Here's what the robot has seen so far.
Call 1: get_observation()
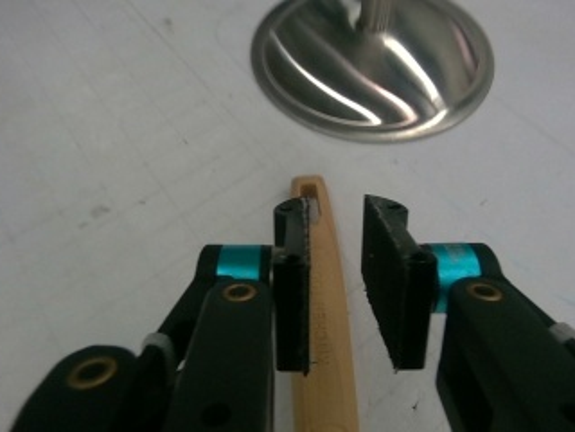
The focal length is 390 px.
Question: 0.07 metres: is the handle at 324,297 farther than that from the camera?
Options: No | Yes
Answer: Yes

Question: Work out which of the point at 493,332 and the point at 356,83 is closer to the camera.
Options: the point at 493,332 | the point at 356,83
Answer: the point at 493,332

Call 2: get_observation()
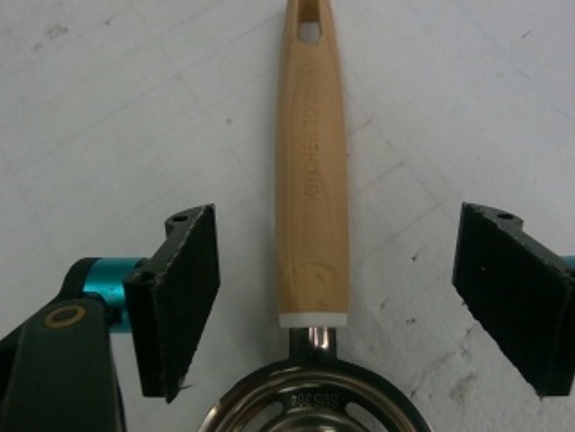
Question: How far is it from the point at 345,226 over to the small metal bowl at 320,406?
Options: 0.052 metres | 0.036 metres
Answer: 0.052 metres

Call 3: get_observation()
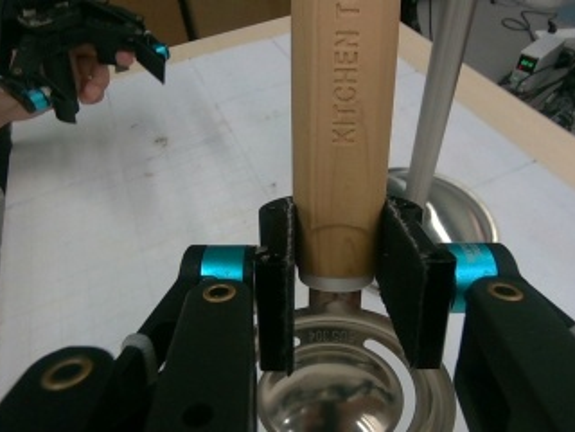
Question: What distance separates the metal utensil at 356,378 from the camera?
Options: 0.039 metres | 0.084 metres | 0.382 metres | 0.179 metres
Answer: 0.084 metres

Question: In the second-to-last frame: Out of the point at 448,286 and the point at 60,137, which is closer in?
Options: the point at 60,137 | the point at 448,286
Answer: the point at 448,286

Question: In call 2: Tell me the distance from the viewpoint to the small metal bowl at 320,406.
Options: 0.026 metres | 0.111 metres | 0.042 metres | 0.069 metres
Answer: 0.111 metres

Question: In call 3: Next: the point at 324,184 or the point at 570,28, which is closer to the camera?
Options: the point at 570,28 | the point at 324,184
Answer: the point at 324,184

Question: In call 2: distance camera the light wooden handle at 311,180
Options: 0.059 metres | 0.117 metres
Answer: 0.117 metres

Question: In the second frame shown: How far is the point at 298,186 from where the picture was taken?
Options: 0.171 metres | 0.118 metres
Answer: 0.118 metres

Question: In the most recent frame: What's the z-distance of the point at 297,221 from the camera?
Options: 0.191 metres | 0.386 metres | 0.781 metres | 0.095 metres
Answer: 0.095 metres

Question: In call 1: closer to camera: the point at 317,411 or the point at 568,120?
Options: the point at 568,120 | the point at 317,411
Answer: the point at 317,411

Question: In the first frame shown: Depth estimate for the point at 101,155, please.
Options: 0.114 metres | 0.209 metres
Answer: 0.209 metres

